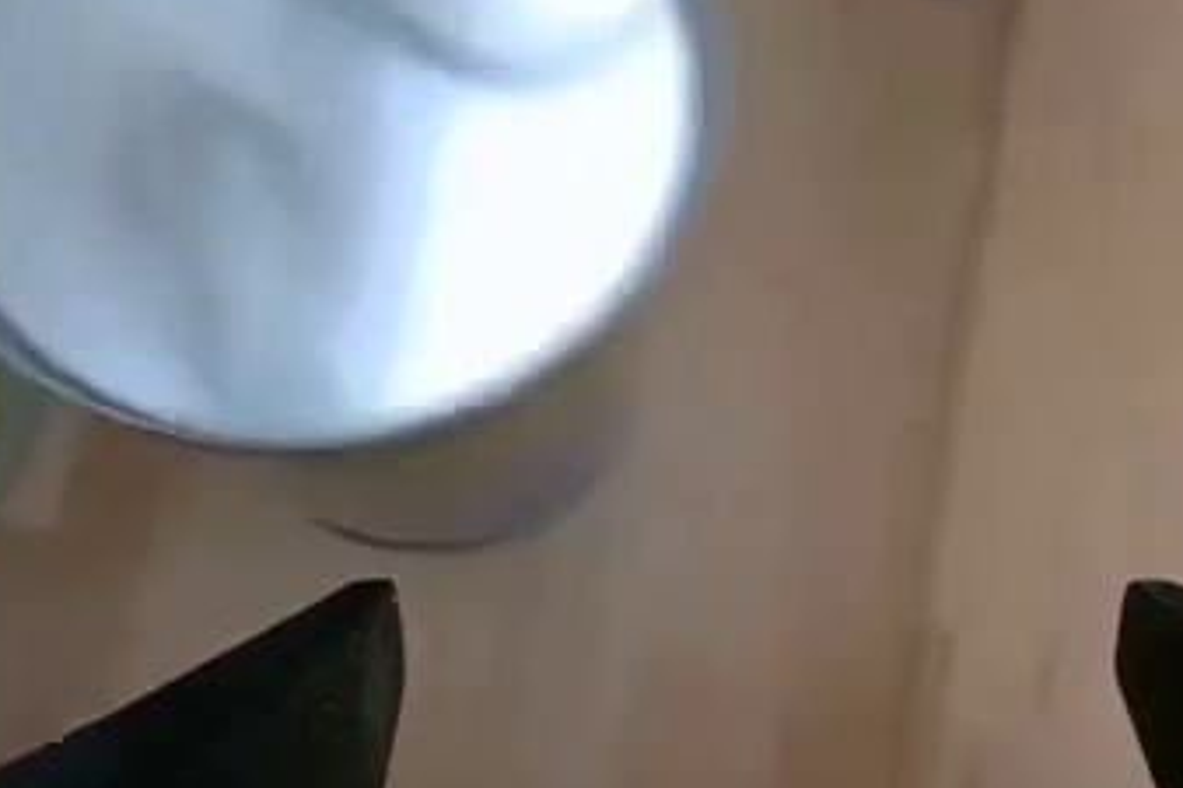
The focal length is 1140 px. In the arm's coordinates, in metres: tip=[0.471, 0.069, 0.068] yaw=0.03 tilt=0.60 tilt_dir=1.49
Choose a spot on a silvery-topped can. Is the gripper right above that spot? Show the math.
Silvery-topped can: at (278, 54)
Spot straight below the gripper: (705, 650)
Offset right in the image ≈ -0.046 m
Offset up in the image ≈ 0.044 m
Image right, in the arm's axes = (cos(yaw), sin(yaw)) = (cos(0.03), sin(0.03)) = (1.000, 0.030)
Image up, in the arm's axes = (-sin(yaw), cos(yaw)) = (-0.030, 1.000)
Move = offset right × image right + offset up × image up = -0.046 × (1.000, 0.030) + 0.044 × (-0.030, 1.000) = (-0.047, 0.043) m
New position = tip + move = (0.471, 0.069) + (-0.047, 0.043) = (0.424, 0.112) m
Distance to move = √((-0.047)² + 0.043²) = 0.064 m
Lined up (within 0.02 m)? 0.064 ≥ 0.02, so no
